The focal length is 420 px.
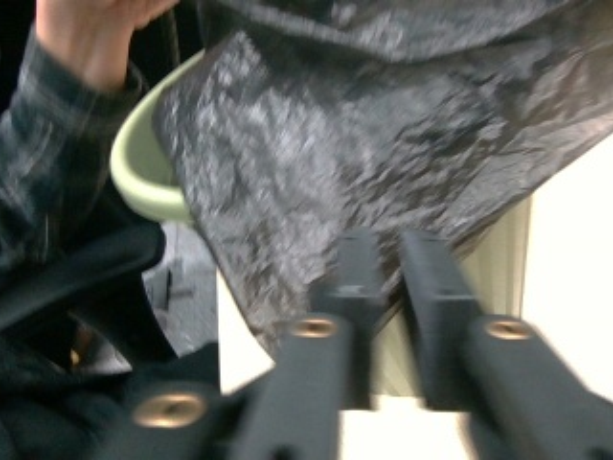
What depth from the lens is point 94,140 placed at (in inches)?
14.93

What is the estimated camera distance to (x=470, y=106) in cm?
13.3

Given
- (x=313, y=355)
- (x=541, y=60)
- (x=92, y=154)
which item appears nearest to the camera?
(x=313, y=355)

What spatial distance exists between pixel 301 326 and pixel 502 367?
0.033 metres

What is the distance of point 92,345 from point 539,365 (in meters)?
1.691

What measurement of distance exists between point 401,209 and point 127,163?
12.4 centimetres

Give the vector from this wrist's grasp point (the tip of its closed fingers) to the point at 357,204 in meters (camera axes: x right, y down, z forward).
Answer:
(-0.002, -0.015, 0.023)

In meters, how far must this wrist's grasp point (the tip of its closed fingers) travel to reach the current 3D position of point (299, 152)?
0.062

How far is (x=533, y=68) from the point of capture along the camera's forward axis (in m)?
0.130

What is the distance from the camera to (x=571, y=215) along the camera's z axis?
12.10 inches

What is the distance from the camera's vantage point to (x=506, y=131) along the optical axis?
12.6 cm

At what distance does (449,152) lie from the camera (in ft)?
0.424

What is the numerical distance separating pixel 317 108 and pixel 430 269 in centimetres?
9.8

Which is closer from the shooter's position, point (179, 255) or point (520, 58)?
point (520, 58)

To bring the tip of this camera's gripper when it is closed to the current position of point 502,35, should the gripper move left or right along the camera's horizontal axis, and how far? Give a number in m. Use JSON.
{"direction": "right", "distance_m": 0.049}

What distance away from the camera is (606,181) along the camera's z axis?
1.039ft

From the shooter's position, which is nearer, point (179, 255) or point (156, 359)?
point (156, 359)

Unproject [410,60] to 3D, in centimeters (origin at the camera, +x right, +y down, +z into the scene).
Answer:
(3.9, -6.3, 15.1)

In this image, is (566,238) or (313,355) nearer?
(313,355)

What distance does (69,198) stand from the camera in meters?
0.420

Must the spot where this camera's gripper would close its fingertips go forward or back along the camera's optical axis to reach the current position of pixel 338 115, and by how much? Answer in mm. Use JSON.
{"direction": "forward", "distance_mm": 45}

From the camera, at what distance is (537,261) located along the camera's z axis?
0.292m

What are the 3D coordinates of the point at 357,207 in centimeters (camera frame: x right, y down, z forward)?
(1.7, -0.7, 13.3)

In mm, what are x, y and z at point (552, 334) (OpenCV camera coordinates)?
(158, 67, 253)

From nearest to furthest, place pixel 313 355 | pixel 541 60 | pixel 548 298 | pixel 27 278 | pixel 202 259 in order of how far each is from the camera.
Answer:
pixel 313 355 → pixel 541 60 → pixel 548 298 → pixel 27 278 → pixel 202 259
